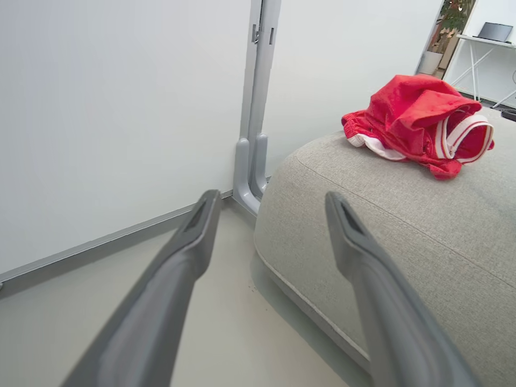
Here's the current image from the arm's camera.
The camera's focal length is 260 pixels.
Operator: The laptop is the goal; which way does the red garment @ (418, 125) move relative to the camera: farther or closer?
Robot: farther
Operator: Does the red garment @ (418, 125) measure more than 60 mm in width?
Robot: yes
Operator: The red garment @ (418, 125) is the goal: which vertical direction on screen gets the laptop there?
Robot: down
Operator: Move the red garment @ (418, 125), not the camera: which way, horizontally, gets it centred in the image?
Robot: left
